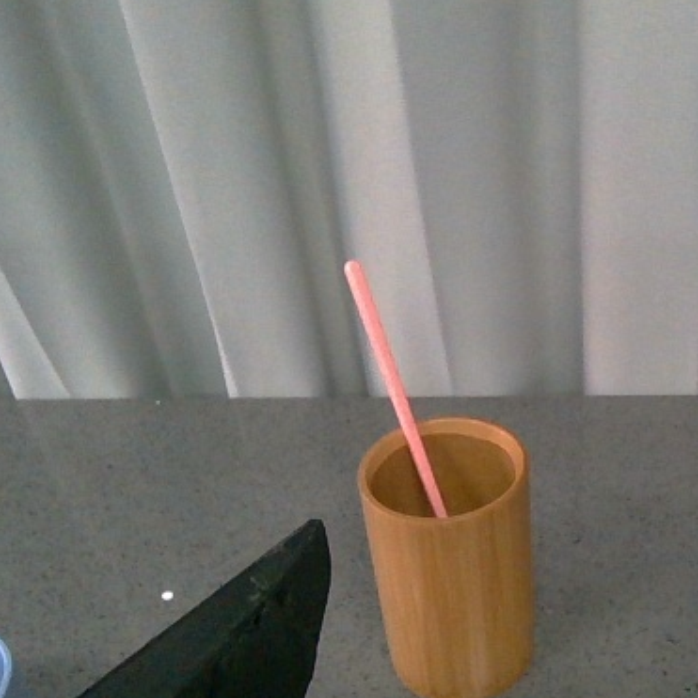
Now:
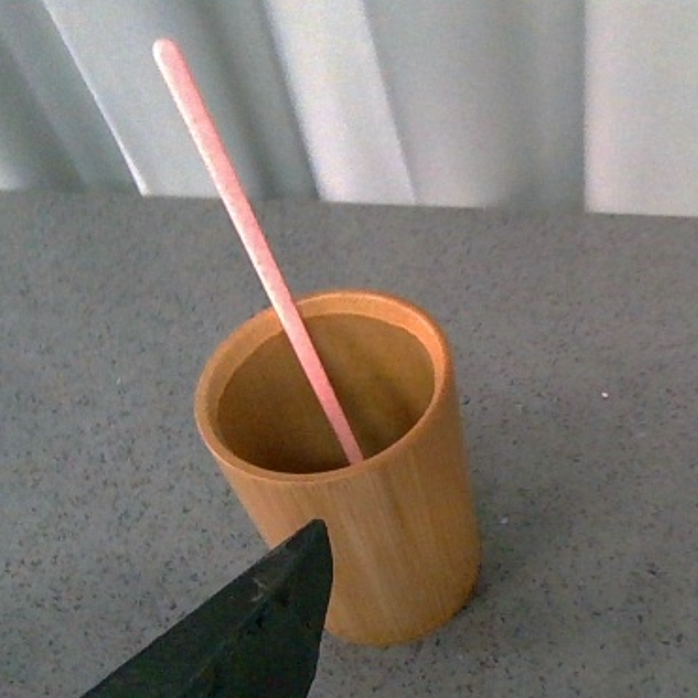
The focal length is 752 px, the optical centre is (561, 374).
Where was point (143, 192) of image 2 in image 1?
[232, 396]
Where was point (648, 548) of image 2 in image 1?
[665, 624]
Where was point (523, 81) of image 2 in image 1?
[537, 300]
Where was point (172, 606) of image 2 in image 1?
hidden
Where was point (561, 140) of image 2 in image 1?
[566, 342]
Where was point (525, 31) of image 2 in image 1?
[539, 265]
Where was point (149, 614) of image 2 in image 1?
hidden
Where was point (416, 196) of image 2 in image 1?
[453, 390]
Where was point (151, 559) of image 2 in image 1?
hidden
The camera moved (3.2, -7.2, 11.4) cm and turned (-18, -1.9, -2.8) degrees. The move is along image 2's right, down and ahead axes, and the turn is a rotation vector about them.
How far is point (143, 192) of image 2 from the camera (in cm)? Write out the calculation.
Same point in image 1: (232, 396)
Lens distortion: small
With the camera's turn undone = (232, 396) rotated by (18, 1.9, 2.8) degrees = (253, 139)
Shift in x = 253 − 143 = 110 px
Pixels from centre = 253 − 561 = -308 px
Depth = (focal length × move right − pixels from centre × move ahead) / shift = (752 × 3.2 − (-308) × 11.4) / 110 = (2406.4 − (-3511.2)) / 110 = 5917.6 / 110 = 53.8 cm
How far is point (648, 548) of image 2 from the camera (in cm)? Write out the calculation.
Same point in image 1: (665, 624)
Lens distortion: small
With the camera's turn undone = (665, 624) rotated by (18, 1.9, 2.8) degrees = (678, 385)
Shift in y = 385 − 548 = -163 px
Pixels from centre = 385 − 374 = 11 px
Depth = (focal length × move down − pixels from centre × move ahead) / shift = (752 × (-7.2) − 11 × 11.4) / (-163) = (-5414.4 − 125.4) / (-163) = -5539.8 / (-163) = 34.0 cm
